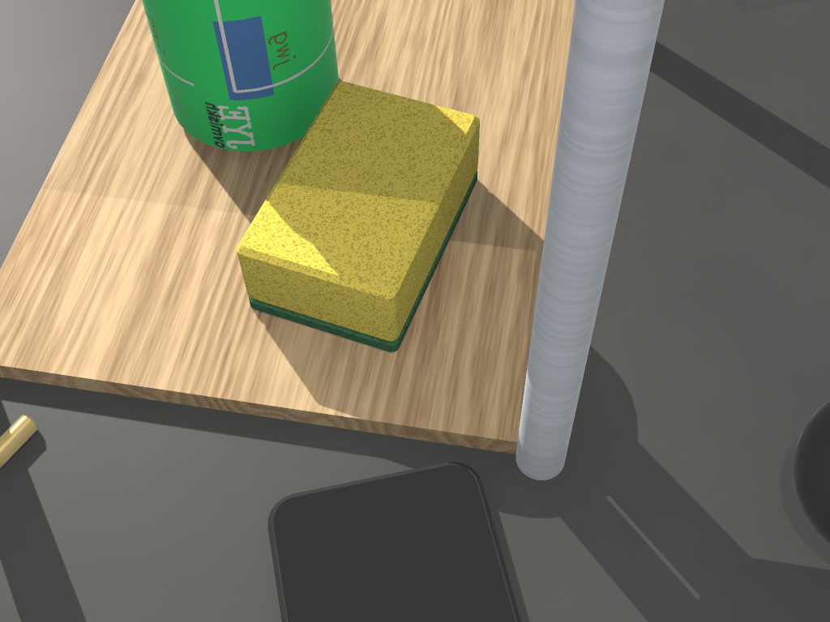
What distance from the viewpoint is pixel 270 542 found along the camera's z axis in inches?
13.21

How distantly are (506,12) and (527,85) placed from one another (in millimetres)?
48

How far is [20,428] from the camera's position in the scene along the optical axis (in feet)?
1.182

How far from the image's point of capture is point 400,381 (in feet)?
1.203

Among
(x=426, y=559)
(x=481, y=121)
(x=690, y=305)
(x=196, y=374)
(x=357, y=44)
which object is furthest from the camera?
(x=357, y=44)

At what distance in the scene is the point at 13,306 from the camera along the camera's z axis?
1.272 feet

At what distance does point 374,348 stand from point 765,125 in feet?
0.655

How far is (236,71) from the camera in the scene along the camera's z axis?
1.272 ft

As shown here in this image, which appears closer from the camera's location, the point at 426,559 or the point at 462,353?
the point at 426,559

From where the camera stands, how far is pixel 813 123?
446 mm

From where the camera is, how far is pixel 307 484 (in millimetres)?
354

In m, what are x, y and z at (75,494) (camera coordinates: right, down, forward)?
(-0.113, 0.061, 0.354)

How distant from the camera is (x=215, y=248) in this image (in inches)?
15.82

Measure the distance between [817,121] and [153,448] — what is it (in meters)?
0.301

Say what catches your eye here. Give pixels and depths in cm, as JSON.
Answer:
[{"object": "sponge", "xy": [361, 215], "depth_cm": 36.4}]

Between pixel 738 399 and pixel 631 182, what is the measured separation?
0.105 m

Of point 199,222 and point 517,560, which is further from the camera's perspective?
point 199,222

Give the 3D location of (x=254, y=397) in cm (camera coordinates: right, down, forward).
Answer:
(-5.5, 3.0, 36.4)
